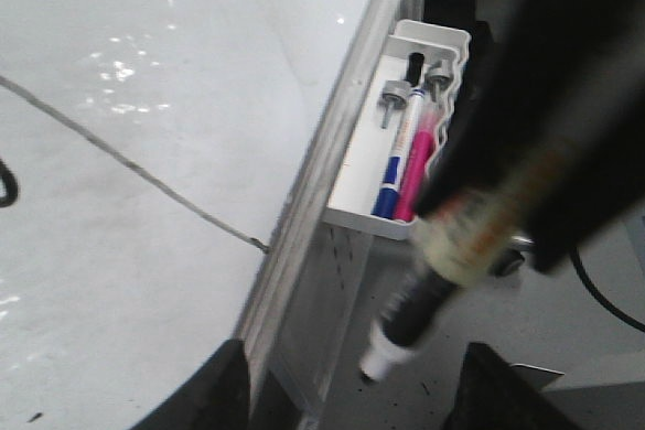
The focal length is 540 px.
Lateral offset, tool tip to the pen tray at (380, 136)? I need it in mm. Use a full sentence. I need to move sideways to line up with the pen tray at (380, 136), and the move is 29 mm to the right.
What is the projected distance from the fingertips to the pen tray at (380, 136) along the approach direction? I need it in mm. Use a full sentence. For the fingertips to be even with the pen tray at (380, 136), the arm must advance 370 mm.
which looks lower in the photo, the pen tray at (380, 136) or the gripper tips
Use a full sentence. The gripper tips are lower in the photo.
